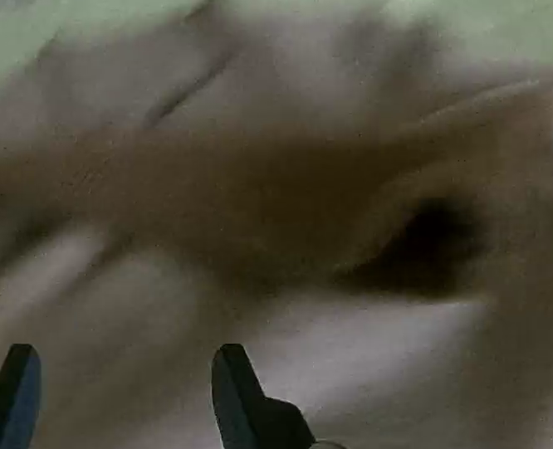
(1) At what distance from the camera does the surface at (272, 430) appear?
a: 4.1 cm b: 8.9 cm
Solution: b
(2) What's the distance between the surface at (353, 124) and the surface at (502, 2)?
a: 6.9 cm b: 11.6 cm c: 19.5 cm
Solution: b
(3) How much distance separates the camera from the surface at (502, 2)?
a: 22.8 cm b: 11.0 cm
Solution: a
